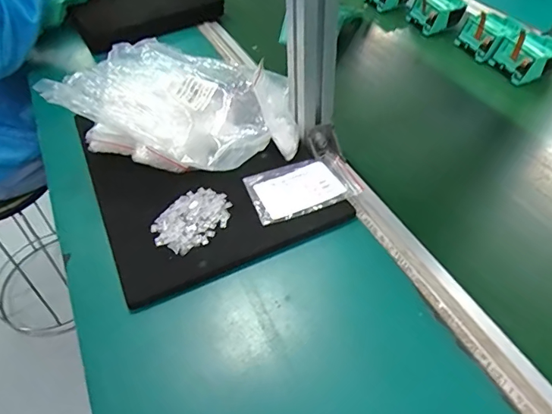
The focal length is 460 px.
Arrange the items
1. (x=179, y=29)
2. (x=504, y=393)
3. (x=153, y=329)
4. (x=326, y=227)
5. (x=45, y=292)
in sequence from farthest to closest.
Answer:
1. (x=45, y=292)
2. (x=179, y=29)
3. (x=326, y=227)
4. (x=153, y=329)
5. (x=504, y=393)

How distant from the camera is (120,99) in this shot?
22.11 inches

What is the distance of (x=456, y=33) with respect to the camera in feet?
2.523

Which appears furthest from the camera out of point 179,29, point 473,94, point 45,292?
point 45,292

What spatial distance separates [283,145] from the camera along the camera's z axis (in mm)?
545

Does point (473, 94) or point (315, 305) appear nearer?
point (315, 305)

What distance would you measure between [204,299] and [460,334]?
0.232m

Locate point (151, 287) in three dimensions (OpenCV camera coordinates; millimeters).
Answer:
(-121, 78, 446)

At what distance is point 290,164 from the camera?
542 millimetres

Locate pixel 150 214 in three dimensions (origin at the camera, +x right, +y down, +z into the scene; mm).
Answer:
(-136, 8, 501)

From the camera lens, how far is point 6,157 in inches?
34.91

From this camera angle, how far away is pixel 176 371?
0.396 m

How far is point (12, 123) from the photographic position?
860 mm

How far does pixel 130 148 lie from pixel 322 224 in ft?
0.821

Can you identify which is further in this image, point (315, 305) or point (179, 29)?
point (179, 29)

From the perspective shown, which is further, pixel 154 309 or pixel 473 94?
pixel 473 94

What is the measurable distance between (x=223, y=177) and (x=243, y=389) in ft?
0.773

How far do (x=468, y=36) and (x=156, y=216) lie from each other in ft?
1.884

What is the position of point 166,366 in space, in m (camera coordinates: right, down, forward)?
(-0.094, 0.138, 0.398)

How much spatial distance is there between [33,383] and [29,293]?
0.256 metres

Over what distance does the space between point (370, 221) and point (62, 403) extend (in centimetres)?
128.7

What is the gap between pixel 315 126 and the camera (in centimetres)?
55.6

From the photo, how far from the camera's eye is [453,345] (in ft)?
1.300
